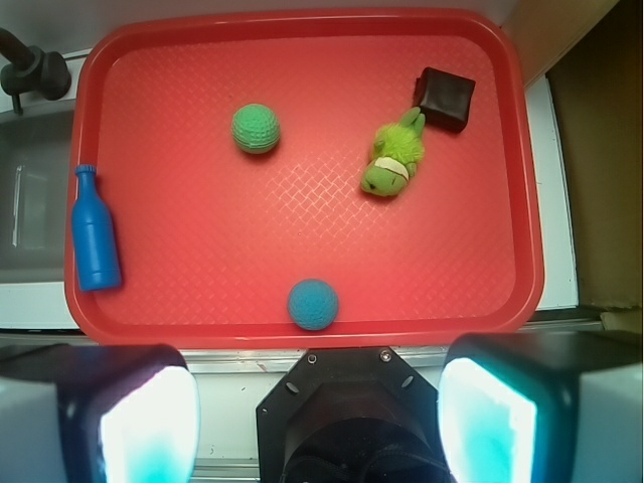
I need the actual distance from the surface at column 149, row 255 to the pale green dimpled ball at column 257, row 130, not the on-screen one. (Unit: centimeters)
~14.9 cm
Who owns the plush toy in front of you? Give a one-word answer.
Unknown
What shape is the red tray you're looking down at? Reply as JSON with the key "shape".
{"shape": "rectangle with rounded corners"}
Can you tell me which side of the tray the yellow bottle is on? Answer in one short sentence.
The bottle is blue, not yellow, and it's on the left side of the tray.
